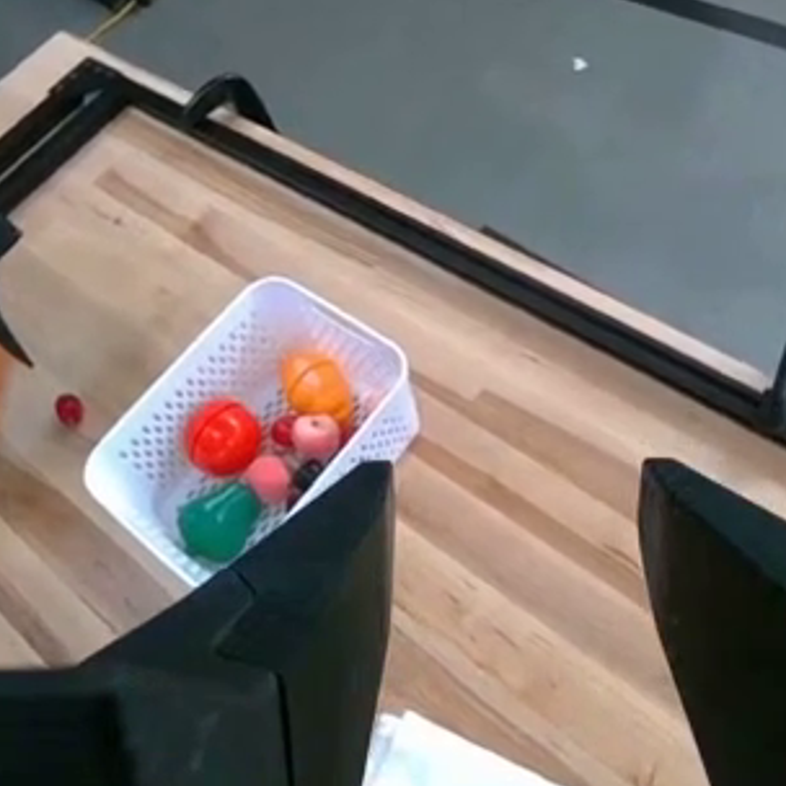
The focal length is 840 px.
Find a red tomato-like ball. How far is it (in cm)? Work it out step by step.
Position in the image: (221, 430)
Edge pixels: (223, 399), (223, 474)
Span in pixels = 474 − 399 = 75 px
Physical span ≈ 5.3 cm
Distance from the camera = focal length × physical span / span in pixels = 840 × 5.3 / 75 = 59.4 cm
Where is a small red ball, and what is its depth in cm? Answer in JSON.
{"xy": [65, 409], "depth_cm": 67.0}
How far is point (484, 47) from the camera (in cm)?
213.9
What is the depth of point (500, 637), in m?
0.530
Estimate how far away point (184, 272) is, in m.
0.736
